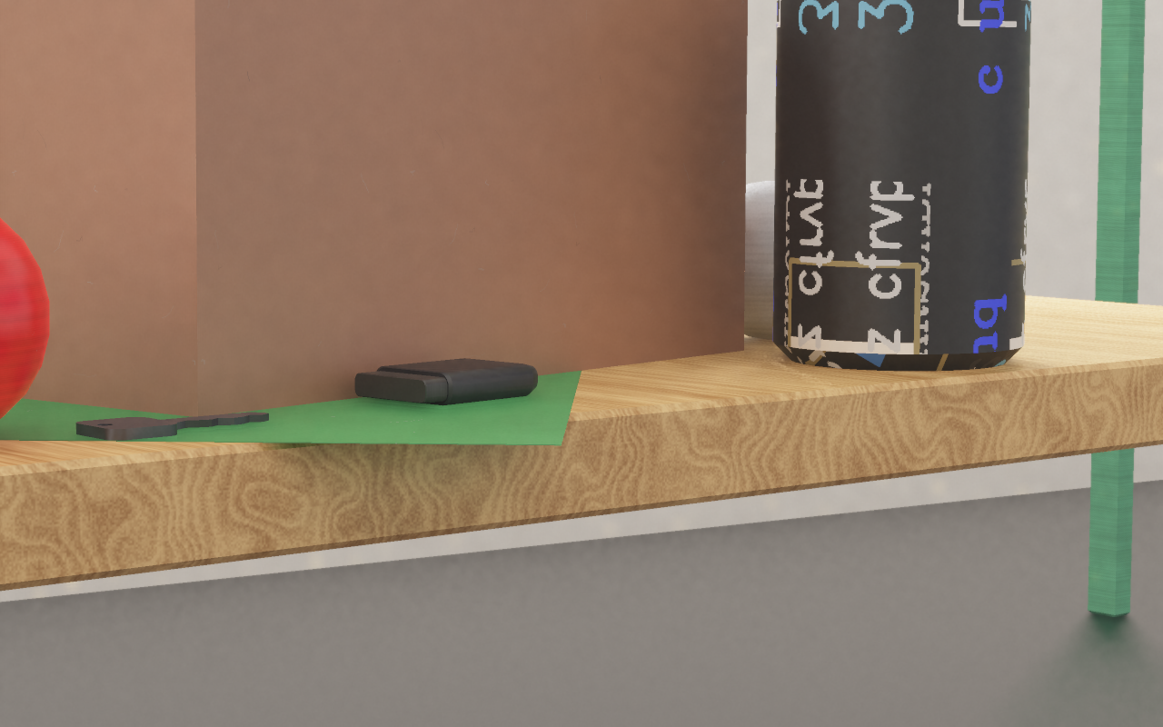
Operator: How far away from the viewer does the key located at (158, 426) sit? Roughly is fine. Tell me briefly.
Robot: Close to 29 inches.
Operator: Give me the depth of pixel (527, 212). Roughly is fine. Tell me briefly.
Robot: Maybe 34 inches.
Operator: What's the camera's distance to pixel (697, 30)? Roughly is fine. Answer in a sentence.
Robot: Pixel (697, 30) sits about 37 inches away.
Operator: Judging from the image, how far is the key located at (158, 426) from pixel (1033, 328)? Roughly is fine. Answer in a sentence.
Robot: I get 18 inches.
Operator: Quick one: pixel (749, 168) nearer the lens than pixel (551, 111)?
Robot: No
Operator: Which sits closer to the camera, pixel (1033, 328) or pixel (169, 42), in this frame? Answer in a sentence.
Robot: Pixel (169, 42) is closer.
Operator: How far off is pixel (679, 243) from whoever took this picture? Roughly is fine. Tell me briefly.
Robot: About 37 inches from the camera.
